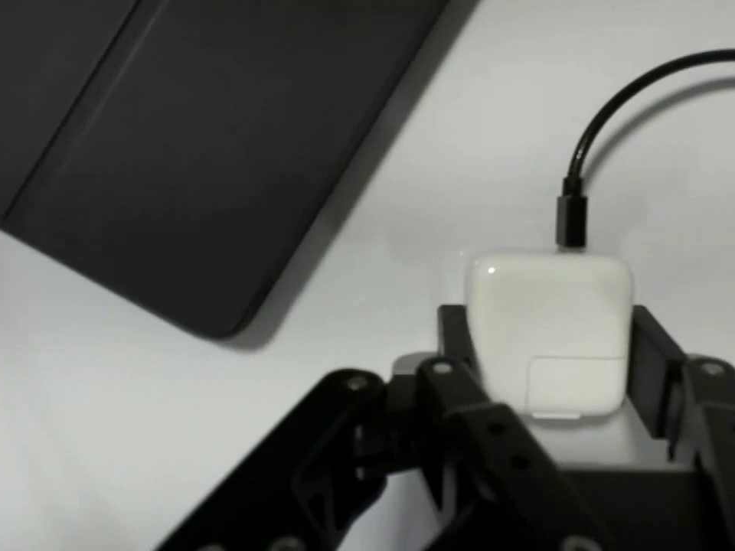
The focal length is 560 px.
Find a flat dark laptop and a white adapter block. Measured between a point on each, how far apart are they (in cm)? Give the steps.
Flat dark laptop: at (185, 154), depth ≈ 15.4 cm
White adapter block: at (544, 306), depth ≈ 14.6 cm
Difference in the image plane ≈ 10.5 cm
Depth difference = 15.4 − 14.6 = 0.8 cm
Straight-line distance = √(difference in the image plane² + depth difference²) = √(10.5² + 0.8²) = 10.5 cm
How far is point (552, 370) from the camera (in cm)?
14.8
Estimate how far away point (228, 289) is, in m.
0.158
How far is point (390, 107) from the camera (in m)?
0.172
